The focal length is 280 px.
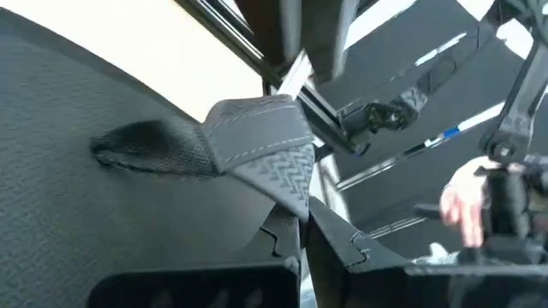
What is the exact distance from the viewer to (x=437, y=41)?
8.862 ft

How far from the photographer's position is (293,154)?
0.305 ft

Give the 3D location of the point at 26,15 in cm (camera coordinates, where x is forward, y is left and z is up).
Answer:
(18.5, 16.8, 9.5)

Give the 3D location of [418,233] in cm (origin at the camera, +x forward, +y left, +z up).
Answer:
(210.3, -108.6, -58.9)

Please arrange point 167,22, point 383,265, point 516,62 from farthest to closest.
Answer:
point 516,62, point 167,22, point 383,265

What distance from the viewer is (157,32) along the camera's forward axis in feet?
0.939

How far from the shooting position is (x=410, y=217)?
2.171 meters

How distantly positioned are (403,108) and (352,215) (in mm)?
2096

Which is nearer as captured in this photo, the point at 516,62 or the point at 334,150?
the point at 334,150

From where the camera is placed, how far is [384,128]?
56.3 cm

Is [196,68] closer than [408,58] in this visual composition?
Yes

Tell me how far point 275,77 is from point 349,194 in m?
2.305

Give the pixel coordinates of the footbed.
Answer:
[102, 223]

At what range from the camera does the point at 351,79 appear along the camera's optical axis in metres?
3.201

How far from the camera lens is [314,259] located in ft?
0.281

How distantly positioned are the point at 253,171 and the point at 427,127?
8.748 feet

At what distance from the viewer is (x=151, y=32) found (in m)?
0.280

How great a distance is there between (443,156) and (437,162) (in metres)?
0.065
